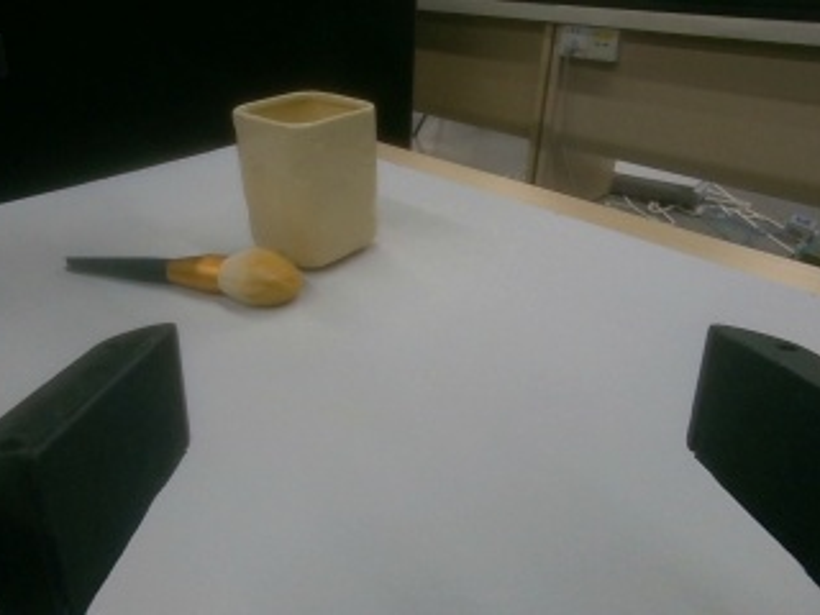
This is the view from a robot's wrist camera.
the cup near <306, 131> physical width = 9.7 cm
